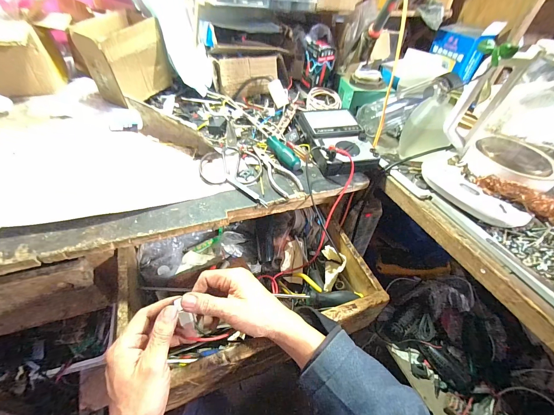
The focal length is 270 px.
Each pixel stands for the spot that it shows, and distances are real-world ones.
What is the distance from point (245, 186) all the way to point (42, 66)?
55.8 cm

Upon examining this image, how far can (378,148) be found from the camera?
566mm

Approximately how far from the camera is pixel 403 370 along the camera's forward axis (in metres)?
0.626

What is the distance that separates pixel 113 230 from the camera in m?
0.379

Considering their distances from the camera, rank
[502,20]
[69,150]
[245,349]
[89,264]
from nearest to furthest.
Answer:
[245,349] → [89,264] → [69,150] → [502,20]

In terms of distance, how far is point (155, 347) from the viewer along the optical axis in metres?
0.288

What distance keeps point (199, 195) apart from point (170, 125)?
19.2 cm

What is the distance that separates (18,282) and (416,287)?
31.48 inches

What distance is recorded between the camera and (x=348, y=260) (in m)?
0.499

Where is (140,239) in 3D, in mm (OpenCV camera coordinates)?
(-194, 46, 382)

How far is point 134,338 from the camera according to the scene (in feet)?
0.970

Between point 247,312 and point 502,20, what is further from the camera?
point 502,20

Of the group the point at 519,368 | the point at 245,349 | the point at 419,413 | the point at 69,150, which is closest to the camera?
the point at 419,413

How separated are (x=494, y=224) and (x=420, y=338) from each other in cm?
37.5

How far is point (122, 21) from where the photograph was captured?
0.587 meters

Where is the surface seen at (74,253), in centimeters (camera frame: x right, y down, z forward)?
(-26.8, 6.1, 35.6)

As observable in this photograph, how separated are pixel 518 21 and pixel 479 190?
635 millimetres

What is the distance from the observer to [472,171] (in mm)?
456

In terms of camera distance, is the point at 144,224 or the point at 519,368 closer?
the point at 144,224

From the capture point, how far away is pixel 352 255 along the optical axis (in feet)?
1.588

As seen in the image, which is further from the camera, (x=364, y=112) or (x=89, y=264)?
(x=364, y=112)

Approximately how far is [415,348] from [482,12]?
0.955 m

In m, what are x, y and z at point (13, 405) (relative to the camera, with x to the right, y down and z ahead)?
(-0.698, 0.526, 0.712)
